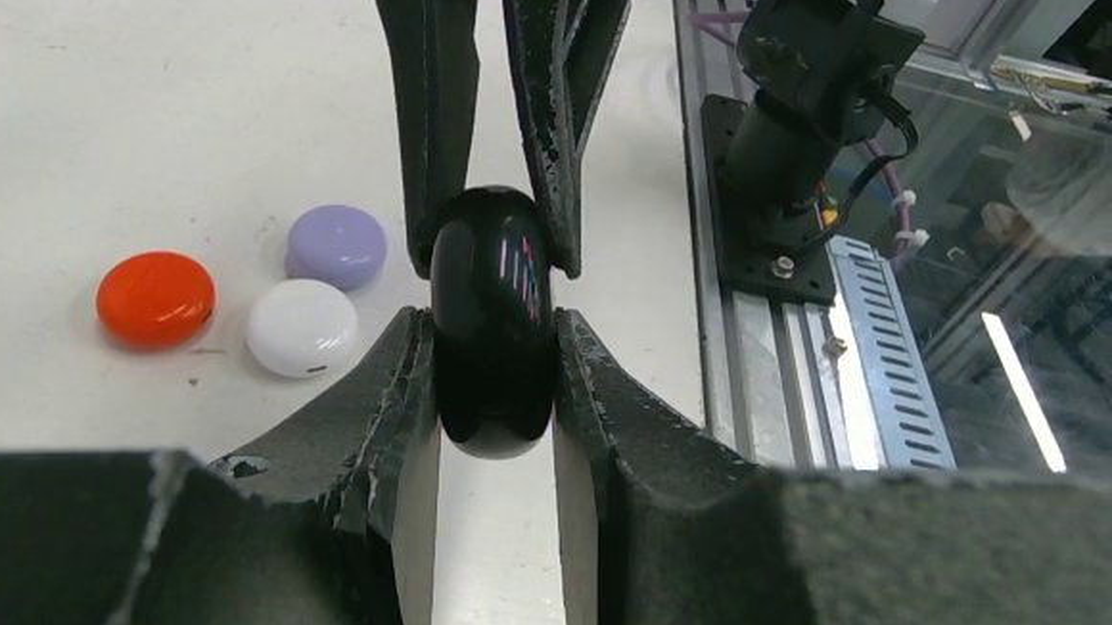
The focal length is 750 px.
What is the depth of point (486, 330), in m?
0.120
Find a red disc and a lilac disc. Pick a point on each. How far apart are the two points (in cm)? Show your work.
Red disc: at (156, 298), depth ≈ 32.9 cm
Lilac disc: at (338, 244), depth ≈ 37.0 cm
Difference in the image plane ≈ 7.5 cm
Depth difference = 37.0 − 32.9 = 4.1 cm
Total distance = √(difference in the image plane² + depth difference²) = √(7.5² + 4.1²) = 8.5 cm
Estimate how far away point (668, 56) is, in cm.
61.7
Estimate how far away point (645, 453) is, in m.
0.079
